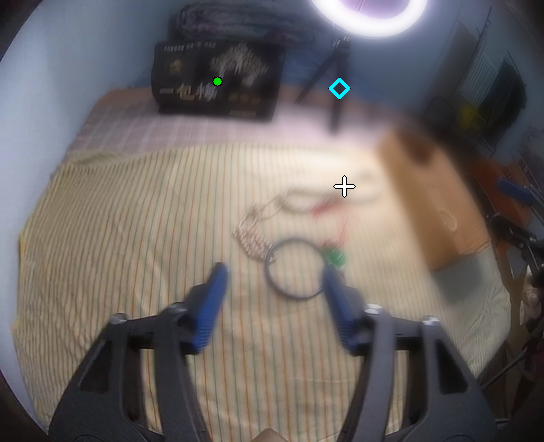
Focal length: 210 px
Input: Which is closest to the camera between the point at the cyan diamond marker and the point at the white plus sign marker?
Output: the point at the white plus sign marker
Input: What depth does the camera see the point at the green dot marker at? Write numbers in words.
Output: twelve inches
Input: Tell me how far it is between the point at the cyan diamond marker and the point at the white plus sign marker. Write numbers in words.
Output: eight inches
